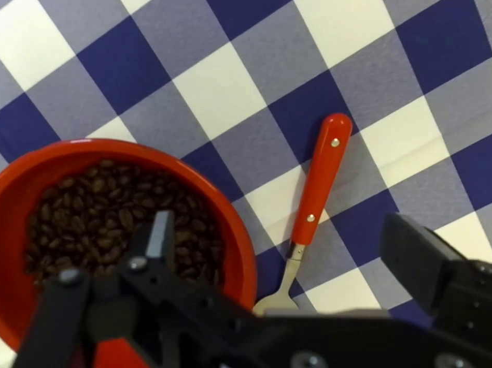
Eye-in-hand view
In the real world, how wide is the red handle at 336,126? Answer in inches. Close to 0.6 inches.
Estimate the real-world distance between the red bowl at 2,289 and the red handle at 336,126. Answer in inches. About 9.0 inches, straight-line.
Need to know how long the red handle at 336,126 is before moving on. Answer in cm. I'd put the red handle at 336,126 at 8.9 centimeters.
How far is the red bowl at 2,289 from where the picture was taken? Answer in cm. About 23.7 centimeters from the camera.
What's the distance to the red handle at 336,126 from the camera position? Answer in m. Its depth is about 0.229 meters.
